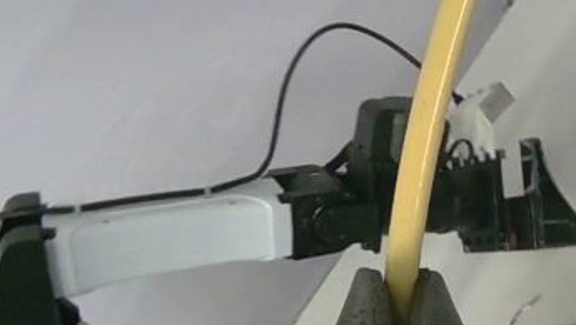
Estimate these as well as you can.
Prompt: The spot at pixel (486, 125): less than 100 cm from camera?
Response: Yes

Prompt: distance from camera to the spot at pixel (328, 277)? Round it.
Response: Maybe 100 cm.

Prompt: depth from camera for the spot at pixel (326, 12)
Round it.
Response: I'd say 100 cm.

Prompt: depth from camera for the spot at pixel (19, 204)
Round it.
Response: That's 57 cm.

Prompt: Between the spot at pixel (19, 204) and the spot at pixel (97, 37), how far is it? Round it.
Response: About 36 cm.

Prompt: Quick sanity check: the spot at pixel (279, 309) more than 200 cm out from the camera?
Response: No

